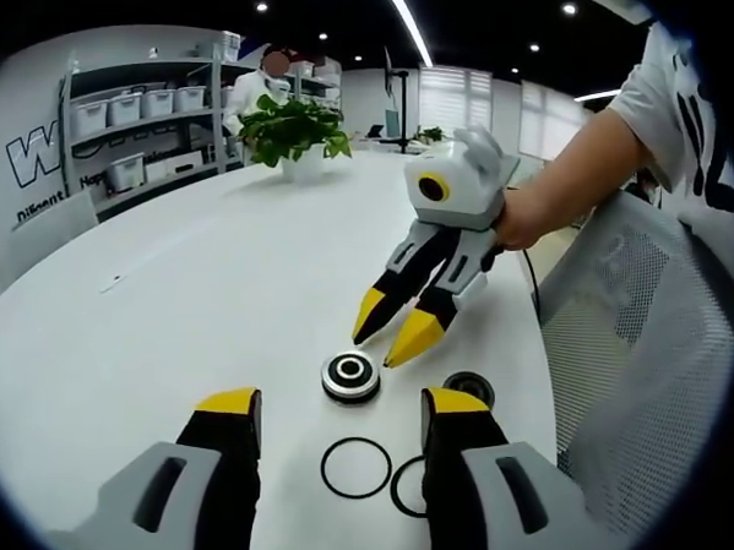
Estimate the camera's range to point (505, 290).
12.1 inches.
Point (235, 369) closer than 3 inches to the lens?
No.
How far is it from point (418, 116) over to point (314, 301)?
224.8 inches.
Find the real distance, not the image one, between point (315, 293) and point (234, 286).
4.1 inches.
What depth would a depth sensor at the camera report for point (314, 301)?
10.7 inches.
Check whether point (315, 293) lies at a greater depth than point (418, 116).
No.
How far is point (284, 235) away from point (505, 290)?
13.8 inches.
Along the viewing direction, how far away is point (284, 235)?
16.5 inches.
